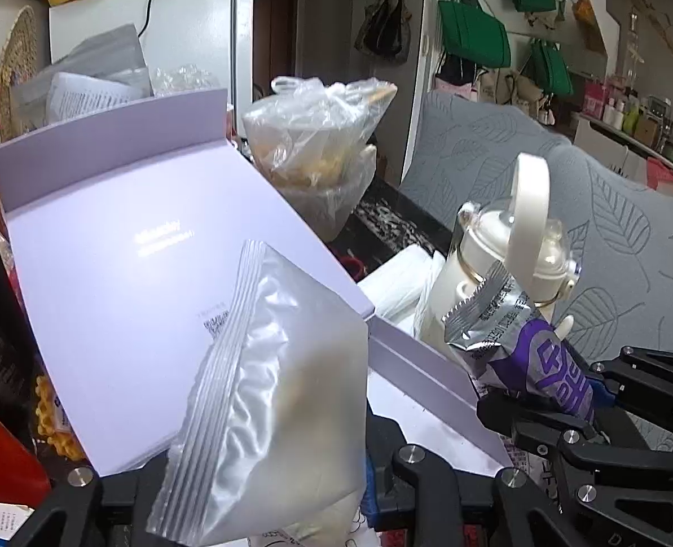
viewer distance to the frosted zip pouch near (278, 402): 6.9 centimeters
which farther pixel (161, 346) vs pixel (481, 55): Pixel (481, 55)
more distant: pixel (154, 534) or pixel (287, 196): Pixel (287, 196)
